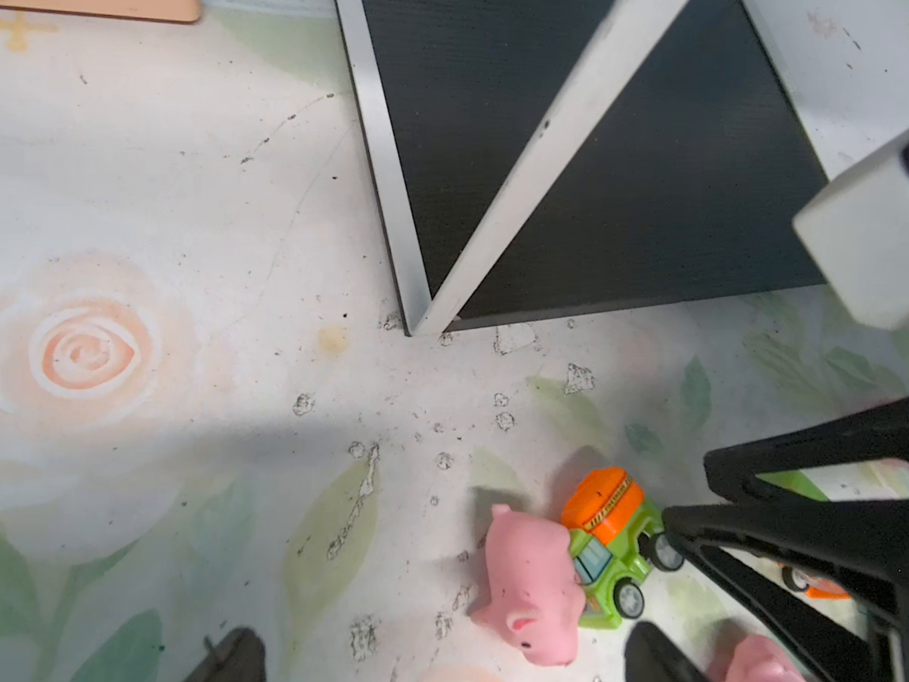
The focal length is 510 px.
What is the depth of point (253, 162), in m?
0.208
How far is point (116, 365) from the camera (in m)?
0.171
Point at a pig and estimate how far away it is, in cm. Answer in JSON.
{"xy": [537, 597], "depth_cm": 16.2}
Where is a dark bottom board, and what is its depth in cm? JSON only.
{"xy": [663, 220], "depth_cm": 25.3}
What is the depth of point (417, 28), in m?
0.243
